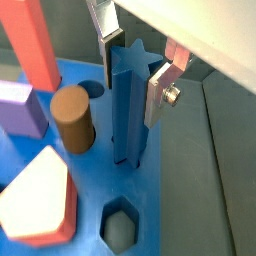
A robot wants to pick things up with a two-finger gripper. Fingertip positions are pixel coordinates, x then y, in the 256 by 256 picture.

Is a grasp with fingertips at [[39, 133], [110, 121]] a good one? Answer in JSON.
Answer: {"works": true}

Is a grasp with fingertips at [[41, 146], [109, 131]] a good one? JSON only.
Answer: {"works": true}

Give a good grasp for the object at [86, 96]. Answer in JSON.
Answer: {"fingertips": [[48, 136], [100, 115]]}

